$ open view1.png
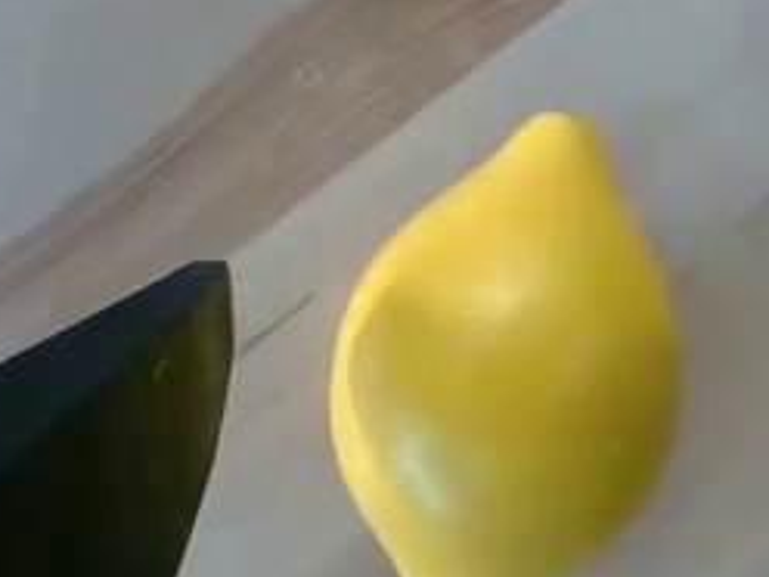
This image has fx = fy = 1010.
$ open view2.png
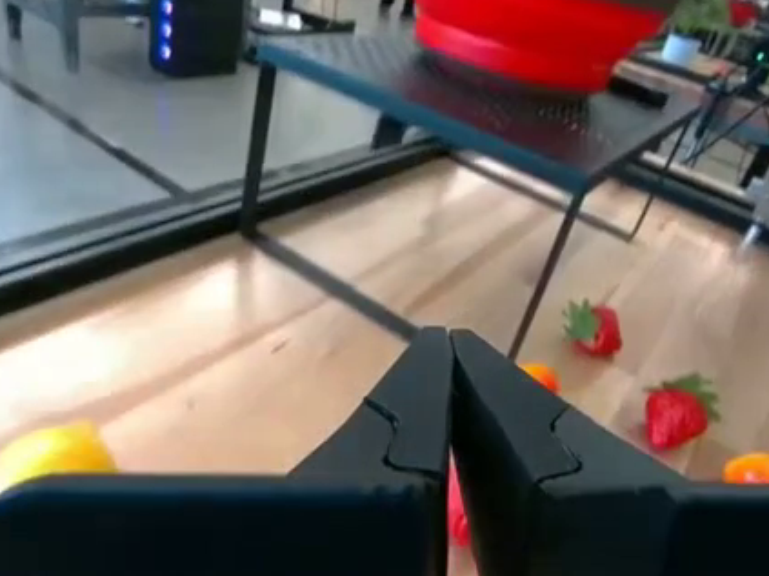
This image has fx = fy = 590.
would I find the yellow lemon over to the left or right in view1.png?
Right
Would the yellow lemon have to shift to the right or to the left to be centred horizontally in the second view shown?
Right
